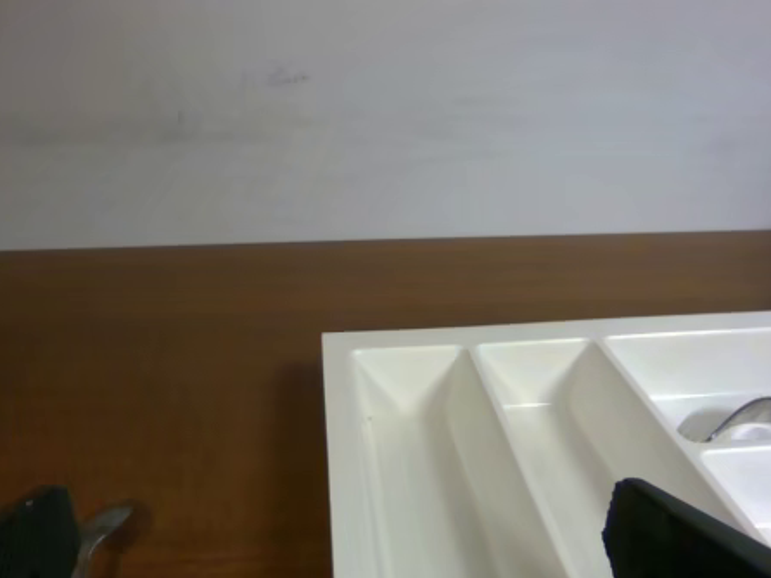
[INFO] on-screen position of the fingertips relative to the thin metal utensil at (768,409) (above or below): below
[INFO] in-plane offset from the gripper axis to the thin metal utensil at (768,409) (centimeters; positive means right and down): [+27.2, +14.1]
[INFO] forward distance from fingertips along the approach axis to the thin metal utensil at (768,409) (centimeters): 22.5
